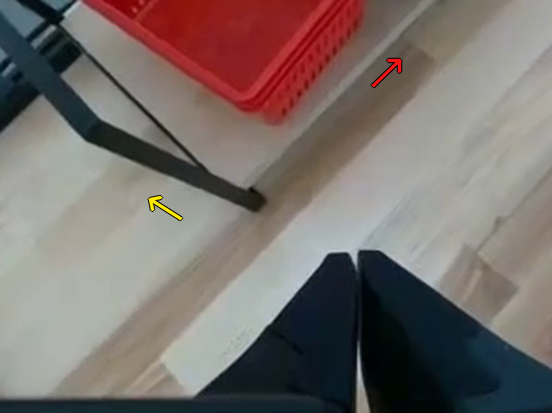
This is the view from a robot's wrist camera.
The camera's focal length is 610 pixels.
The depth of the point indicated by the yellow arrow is 17.0 inches.
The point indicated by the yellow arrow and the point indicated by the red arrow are 7.9 inches apart.
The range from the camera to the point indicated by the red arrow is 16.4 inches.
